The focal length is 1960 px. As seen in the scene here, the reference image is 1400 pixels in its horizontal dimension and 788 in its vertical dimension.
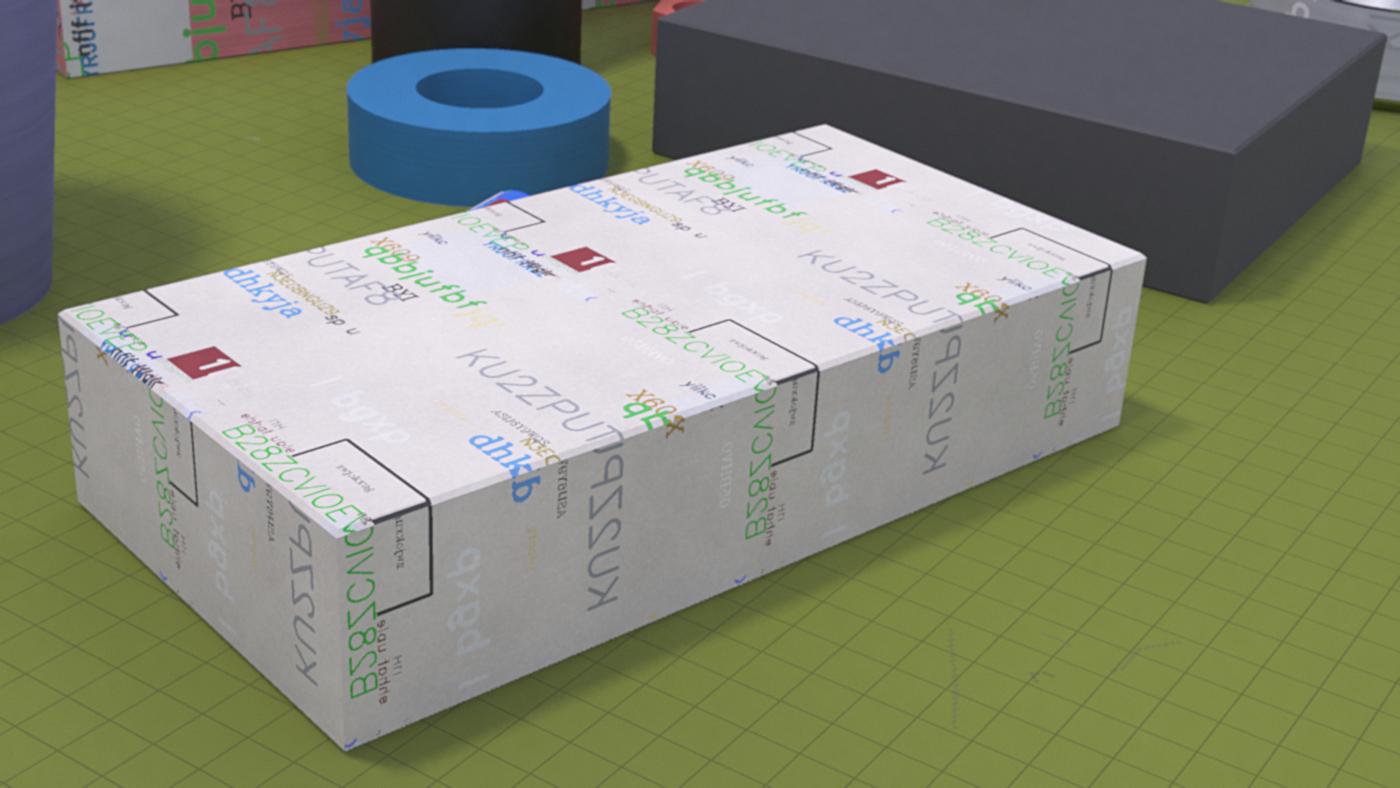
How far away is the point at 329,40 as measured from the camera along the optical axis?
1.897ft

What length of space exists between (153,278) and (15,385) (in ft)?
0.18

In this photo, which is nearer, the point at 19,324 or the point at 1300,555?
the point at 1300,555

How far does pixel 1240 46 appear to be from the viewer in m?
0.49

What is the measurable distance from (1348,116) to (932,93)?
120 mm

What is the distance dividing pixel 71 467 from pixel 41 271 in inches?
2.93

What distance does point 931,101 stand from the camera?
459 millimetres

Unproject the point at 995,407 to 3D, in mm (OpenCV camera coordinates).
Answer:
(53, 2, 353)

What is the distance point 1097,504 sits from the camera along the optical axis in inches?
14.01

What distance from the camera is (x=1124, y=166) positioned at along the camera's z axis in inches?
17.24

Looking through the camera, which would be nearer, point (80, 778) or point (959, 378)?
point (80, 778)

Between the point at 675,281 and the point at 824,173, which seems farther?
the point at 824,173

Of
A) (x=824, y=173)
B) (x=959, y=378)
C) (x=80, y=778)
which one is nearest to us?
(x=80, y=778)

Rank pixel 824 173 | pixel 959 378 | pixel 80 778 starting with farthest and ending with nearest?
pixel 824 173, pixel 959 378, pixel 80 778

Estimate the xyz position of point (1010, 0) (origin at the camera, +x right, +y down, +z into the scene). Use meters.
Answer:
(0.083, -0.105, 0.523)

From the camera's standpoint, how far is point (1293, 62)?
0.48 meters

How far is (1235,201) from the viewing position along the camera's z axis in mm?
433

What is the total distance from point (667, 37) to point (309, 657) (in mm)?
252

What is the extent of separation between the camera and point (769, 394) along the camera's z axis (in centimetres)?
31.1

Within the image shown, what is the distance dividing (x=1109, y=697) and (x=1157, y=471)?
0.253 feet

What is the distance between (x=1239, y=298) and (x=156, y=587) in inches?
9.88

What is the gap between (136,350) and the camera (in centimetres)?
30.9

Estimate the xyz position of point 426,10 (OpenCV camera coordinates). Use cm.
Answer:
(-7.4, -10.4, 53.2)
